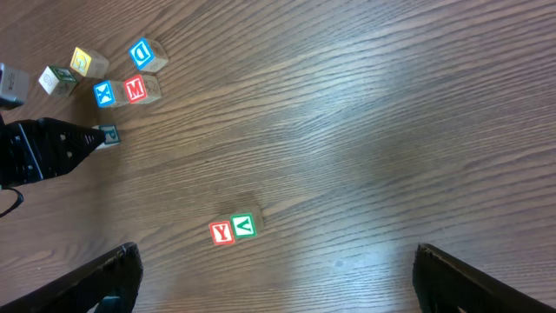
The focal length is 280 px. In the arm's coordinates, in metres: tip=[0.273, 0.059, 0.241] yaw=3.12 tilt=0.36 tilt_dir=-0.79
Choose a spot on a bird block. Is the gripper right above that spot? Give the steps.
Bird block: pixel (148, 53)
Spot straight below the gripper: (332, 148)
Offset right in the image ≈ -0.227 m
Offset up in the image ≈ 0.114 m
Image right, in the arm's axes = (cos(yaw), sin(yaw)) = (cos(3.12), sin(3.12)) = (-1.000, 0.022)
Image up, in the arm's axes = (-sin(yaw), cos(yaw)) = (-0.022, -1.000)
Move = offset right * image right + offset up * image up = -0.227 * (-1.000, 0.022) + 0.114 * (-0.022, -1.000) = (0.224, -0.119) m
Target = tip + move = (0.273, 0.059) + (0.224, -0.119) = (0.497, -0.060) m
Distance to move = sqrt(0.224^2 + (-0.119)^2) = 0.254 m
Lined up (within 0.02 m)? 0.254 >= 0.02, so no
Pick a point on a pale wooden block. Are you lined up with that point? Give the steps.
Pale wooden block: pixel (89, 63)
Spot straight below the gripper: (332, 148)
Offset right in the image ≈ -0.323 m
Offset up in the image ≈ 0.106 m
Image right, in the arm's axes = (cos(yaw), sin(yaw)) = (cos(3.12), sin(3.12)) = (-1.000, 0.022)
Image up, in the arm's axes = (-sin(yaw), cos(yaw)) = (-0.022, -1.000)
Move = offset right * image right + offset up * image up = -0.323 * (-1.000, 0.022) + 0.106 * (-0.022, -1.000) = (0.321, -0.113) m
Target = tip + move = (0.273, 0.059) + (0.321, -0.113) = (0.594, -0.054) m
Distance to move = sqrt(0.321^2 + (-0.113)^2) = 0.340 m
Lined up (within 0.02 m)? 0.340 >= 0.02, so no
